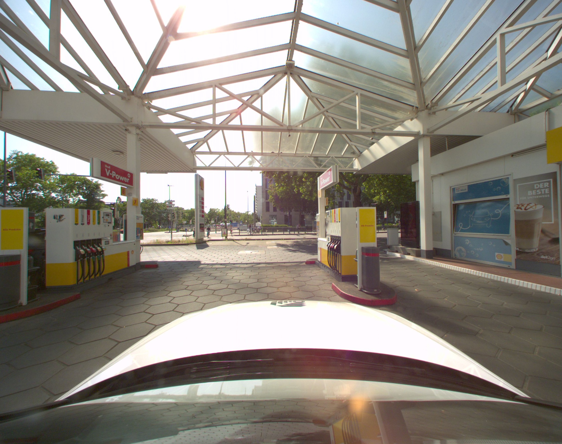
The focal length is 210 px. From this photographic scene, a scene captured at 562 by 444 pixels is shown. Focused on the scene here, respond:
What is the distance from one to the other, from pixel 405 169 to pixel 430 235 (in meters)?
6.08

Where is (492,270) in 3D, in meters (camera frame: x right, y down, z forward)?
(5.88, 1.40, 5.95)

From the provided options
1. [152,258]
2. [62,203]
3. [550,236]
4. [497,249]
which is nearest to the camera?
[550,236]

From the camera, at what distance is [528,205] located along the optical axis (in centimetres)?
586

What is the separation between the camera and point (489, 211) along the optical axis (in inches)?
273

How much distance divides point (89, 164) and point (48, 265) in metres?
2.54

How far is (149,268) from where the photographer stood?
24.8 feet

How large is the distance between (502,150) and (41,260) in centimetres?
1199

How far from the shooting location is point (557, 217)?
525 cm

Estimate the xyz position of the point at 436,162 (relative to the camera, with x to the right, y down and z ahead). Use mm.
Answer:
(6245, -2395, 8685)

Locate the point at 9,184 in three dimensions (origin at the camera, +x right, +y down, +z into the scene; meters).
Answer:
(-56.46, -7.40, 43.05)

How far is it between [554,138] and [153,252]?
1632cm

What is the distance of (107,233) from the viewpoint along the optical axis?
18.7ft

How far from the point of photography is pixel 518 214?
6092 millimetres

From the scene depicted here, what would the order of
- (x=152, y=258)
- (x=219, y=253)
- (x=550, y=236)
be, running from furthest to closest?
(x=219, y=253)
(x=152, y=258)
(x=550, y=236)

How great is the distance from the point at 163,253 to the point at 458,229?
45.4 ft

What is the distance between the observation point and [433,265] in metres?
7.38

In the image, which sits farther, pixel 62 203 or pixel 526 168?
pixel 62 203

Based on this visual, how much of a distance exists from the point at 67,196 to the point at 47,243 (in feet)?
225

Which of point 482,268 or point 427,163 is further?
point 427,163

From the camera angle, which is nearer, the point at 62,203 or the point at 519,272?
the point at 519,272

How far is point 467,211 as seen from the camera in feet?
25.3

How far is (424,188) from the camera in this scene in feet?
27.5
